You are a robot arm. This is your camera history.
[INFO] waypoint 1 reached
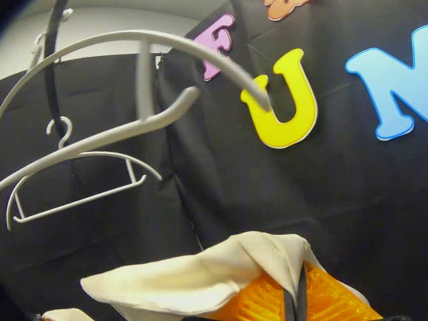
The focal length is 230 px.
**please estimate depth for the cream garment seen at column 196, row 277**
Approx. 10.4 centimeters

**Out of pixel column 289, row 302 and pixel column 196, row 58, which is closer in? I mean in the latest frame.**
Pixel column 289, row 302

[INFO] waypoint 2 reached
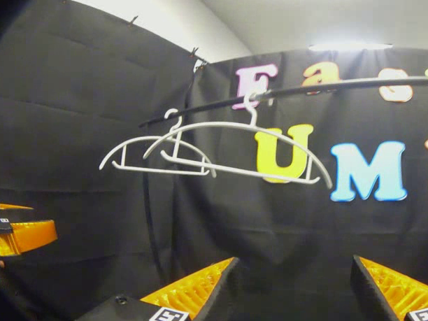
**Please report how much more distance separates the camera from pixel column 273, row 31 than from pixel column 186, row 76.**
Approx. 67.5 centimeters

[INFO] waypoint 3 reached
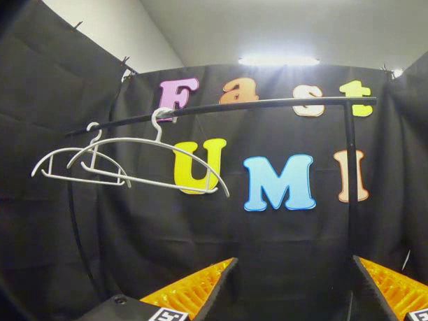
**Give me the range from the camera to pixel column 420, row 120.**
Approx. 67.2 centimeters

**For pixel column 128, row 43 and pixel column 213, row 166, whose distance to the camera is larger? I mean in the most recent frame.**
Pixel column 128, row 43

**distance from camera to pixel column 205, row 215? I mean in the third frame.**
Approx. 109.4 centimeters

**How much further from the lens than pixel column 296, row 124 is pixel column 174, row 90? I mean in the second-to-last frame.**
Approx. 33.4 centimeters

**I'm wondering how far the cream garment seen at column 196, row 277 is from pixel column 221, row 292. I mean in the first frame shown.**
Approx. 1.5 centimeters

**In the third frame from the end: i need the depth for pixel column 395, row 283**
Approx. 42.3 centimeters

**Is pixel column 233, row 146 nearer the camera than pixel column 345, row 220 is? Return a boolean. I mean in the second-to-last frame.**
False

